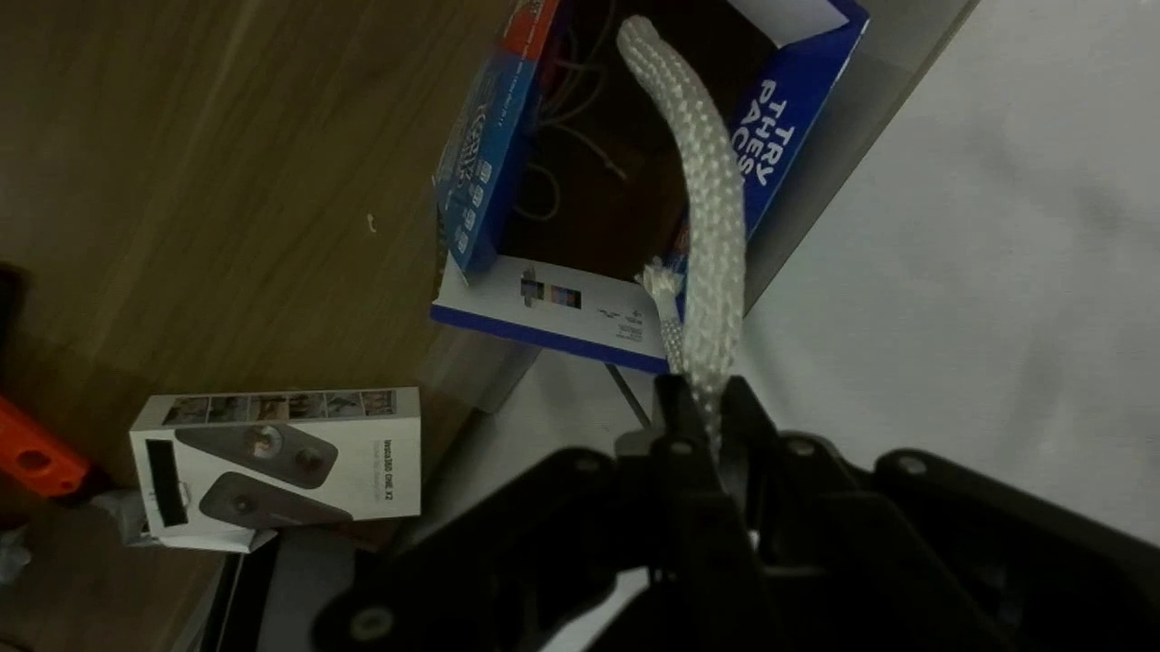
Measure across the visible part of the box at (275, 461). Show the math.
True span ≈ 12.2 cm
Edge pixels: (273, 393), (278, 527)
Span in the image = √((278 - 273)² + (527 - 393)²) = 134 px
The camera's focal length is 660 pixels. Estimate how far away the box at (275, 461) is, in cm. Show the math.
Depth = focal length · true span / span in the image = 660 · 12.2 / 134 = 60.1 cm
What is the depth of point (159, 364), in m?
0.581
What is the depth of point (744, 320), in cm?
43.1
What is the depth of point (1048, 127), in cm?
30.9
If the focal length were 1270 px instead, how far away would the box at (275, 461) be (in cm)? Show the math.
Depth = focal length · true span / span in the image = 1270 · 12.2 / 134 = 115.6 cm
